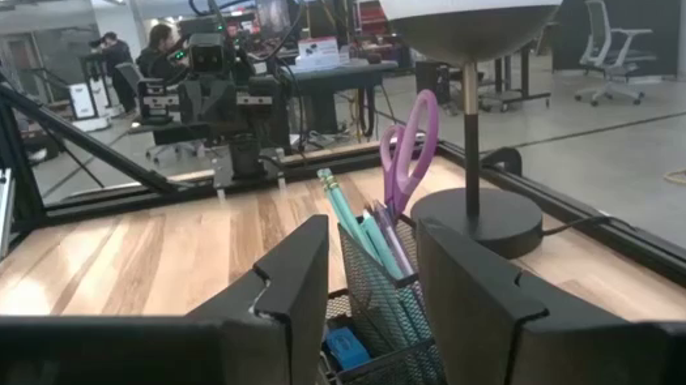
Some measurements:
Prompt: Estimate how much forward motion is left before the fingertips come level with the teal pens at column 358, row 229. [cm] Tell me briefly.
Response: Around 19.5 cm to go.

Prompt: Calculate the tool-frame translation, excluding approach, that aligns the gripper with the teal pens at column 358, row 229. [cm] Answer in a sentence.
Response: Move 0.9 cm to the right and 11.1 cm down.

